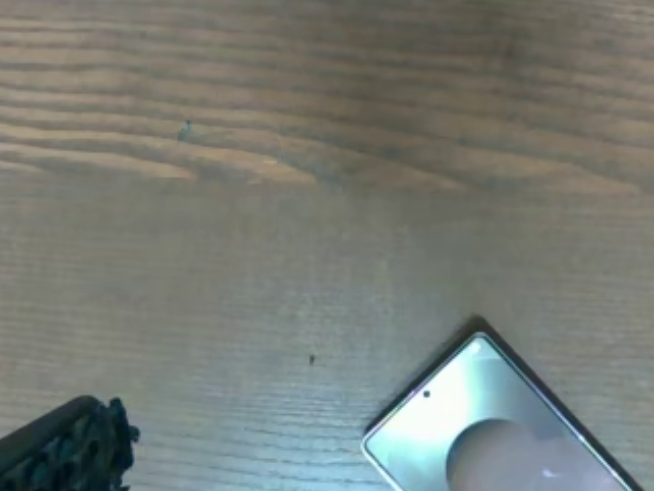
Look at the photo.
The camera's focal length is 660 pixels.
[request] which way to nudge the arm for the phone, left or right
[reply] right
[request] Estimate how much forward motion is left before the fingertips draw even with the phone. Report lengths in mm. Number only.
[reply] 157
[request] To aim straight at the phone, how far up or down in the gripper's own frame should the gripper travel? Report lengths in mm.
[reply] 164 down
